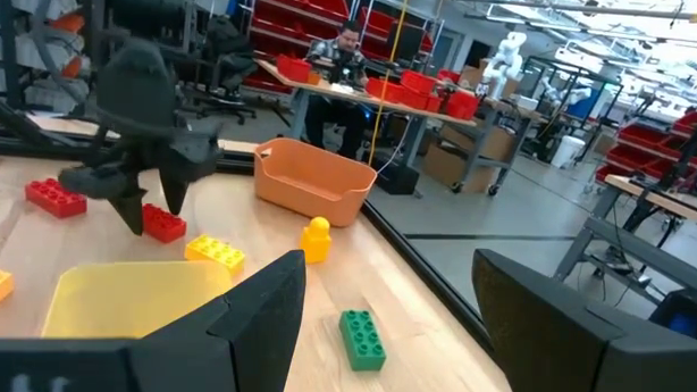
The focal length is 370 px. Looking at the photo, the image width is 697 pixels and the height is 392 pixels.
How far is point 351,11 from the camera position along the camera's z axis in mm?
3798

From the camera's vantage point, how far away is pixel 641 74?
452.5 cm

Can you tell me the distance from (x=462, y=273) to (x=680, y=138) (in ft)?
13.384

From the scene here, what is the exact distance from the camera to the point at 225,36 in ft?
11.516

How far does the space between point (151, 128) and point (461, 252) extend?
96.12 inches

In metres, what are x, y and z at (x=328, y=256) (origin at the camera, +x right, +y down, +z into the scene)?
(-0.028, 0.086, 0.522)

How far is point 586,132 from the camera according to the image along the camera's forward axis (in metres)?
4.992

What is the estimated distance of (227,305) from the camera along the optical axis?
7.0cm

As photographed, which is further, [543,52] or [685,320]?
[543,52]

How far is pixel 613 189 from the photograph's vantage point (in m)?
2.219

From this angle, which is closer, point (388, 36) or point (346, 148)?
point (346, 148)

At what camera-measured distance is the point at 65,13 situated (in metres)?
2.271

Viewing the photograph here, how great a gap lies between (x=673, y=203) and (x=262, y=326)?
2603mm

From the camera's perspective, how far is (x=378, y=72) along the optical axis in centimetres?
316.6

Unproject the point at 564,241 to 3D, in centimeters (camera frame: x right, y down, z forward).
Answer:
(197.0, 41.4, 328.3)

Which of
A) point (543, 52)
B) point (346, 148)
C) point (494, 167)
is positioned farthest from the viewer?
point (543, 52)

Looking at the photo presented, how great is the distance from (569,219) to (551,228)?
2.098ft

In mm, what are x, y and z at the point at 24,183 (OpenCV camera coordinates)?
(-418, -16, 472)

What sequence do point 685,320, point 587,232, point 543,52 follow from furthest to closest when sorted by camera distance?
point 543,52 > point 587,232 > point 685,320

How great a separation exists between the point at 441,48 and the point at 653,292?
3.912 meters

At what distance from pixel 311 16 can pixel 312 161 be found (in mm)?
3428

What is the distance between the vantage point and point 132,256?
1.338ft
